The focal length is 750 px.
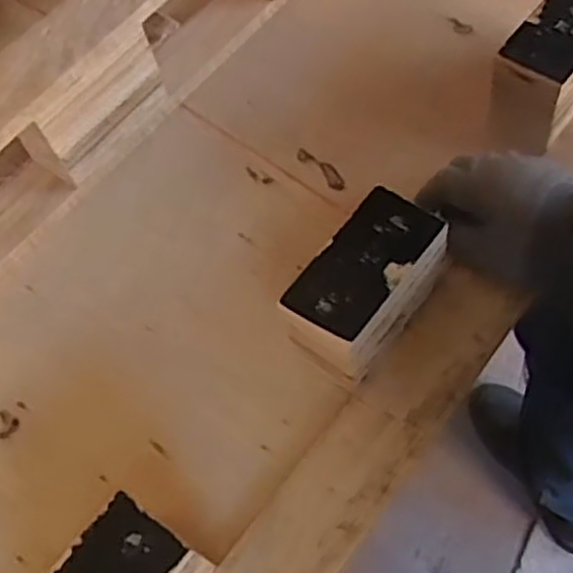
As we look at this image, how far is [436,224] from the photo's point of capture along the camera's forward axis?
20.35 inches

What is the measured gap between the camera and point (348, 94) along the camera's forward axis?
70.7 centimetres

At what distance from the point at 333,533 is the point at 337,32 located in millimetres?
475

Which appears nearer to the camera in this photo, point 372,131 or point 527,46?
point 527,46

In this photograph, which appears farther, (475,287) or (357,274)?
(475,287)

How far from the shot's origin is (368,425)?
531 mm

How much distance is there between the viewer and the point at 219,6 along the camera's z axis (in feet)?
2.48

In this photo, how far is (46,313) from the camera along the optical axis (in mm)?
617

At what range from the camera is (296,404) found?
55.8 cm

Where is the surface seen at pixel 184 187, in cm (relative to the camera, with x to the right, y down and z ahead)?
(-8.9, -8.7, 67.2)

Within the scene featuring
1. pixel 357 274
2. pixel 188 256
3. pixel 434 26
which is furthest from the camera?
pixel 434 26

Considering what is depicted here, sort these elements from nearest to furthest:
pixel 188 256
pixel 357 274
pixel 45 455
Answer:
pixel 357 274, pixel 45 455, pixel 188 256

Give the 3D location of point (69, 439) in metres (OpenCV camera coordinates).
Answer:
(-0.161, 0.114, 0.570)

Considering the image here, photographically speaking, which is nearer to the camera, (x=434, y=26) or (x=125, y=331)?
(x=125, y=331)

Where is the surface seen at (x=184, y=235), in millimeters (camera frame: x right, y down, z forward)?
(-86, -43, 649)

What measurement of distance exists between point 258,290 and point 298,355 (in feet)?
0.24

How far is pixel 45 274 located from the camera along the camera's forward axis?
63.1 centimetres

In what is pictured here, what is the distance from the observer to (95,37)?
0.61 m

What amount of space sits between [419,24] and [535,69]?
0.19 m

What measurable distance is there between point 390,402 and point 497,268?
5.24 inches

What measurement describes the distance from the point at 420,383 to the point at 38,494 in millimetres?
287

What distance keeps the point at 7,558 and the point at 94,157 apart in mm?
323

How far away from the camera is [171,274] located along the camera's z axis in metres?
0.63
